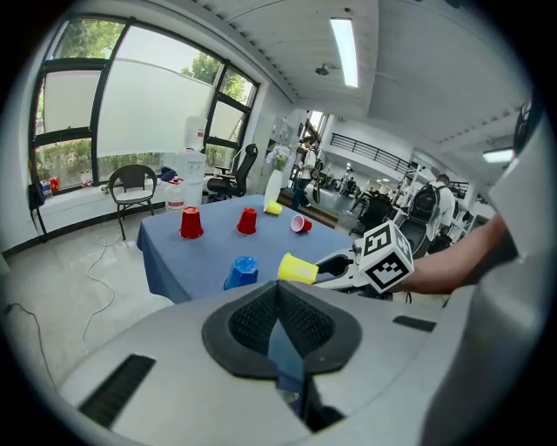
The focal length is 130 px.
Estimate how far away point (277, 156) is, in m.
0.578
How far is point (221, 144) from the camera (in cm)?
238.4
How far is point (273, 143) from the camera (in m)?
2.561
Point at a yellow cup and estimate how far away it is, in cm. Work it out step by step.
Location: (298, 269)
Edge pixels: (279, 265), (317, 274)
Size in the image = sqrt((317 - 279)^2 + (274 - 265)^2) = 39 px
Actual size ≈ 8.4 cm
Depth = focal length * actual size / size in the image = 130 * 8.4 / 39 = 28.0 cm
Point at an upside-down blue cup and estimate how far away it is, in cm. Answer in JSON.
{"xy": [242, 273], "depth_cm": 21.7}
